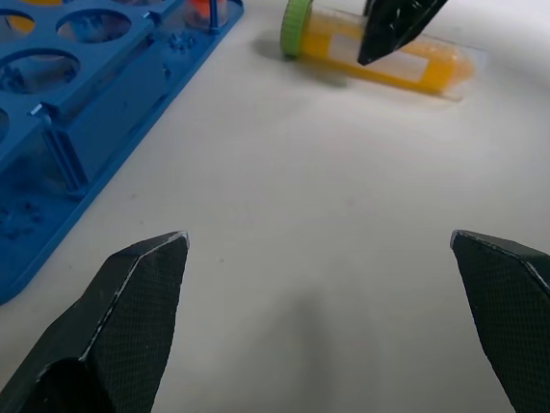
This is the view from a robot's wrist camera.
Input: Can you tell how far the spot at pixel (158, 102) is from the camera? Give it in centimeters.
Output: Depth: 18.7 cm.
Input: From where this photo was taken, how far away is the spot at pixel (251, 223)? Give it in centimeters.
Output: Somewhere near 15.1 cm.
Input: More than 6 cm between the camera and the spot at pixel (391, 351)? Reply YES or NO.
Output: YES
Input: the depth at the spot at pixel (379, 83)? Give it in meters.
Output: Estimated at 0.223 m.
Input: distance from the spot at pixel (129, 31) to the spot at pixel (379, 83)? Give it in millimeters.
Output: Best guess: 138 mm.
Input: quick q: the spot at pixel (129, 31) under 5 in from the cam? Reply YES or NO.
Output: NO
